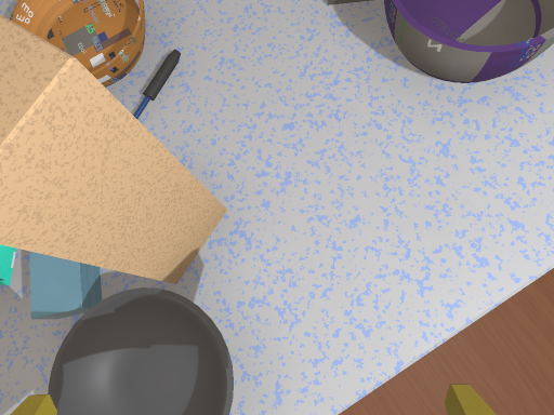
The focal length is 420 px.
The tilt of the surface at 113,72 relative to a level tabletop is 68°.
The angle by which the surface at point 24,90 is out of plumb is 90°.
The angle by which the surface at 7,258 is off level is 90°.
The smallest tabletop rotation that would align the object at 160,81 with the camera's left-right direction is 61°.
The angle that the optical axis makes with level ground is 73°.
